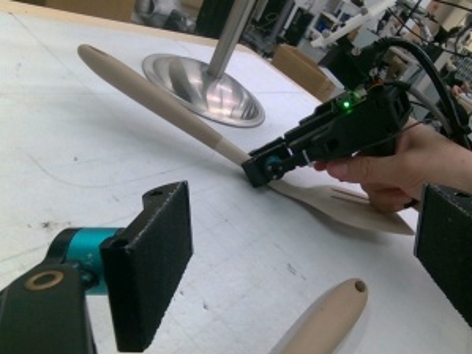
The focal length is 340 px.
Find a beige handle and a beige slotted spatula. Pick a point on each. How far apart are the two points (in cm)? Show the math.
Beige handle: pixel (112, 70), depth ≈ 24.5 cm
Beige slotted spatula: pixel (337, 201), depth ≈ 31.6 cm
Difference in the image plane ≈ 19.9 cm
Depth difference = 31.6 - 24.5 = 7.1 cm
Distance = √(difference in the image plane² + depth difference²) = √(19.9² + 7.1²) = 21.1 cm
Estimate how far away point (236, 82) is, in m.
0.426
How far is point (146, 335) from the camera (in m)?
0.071
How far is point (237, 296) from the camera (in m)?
0.196
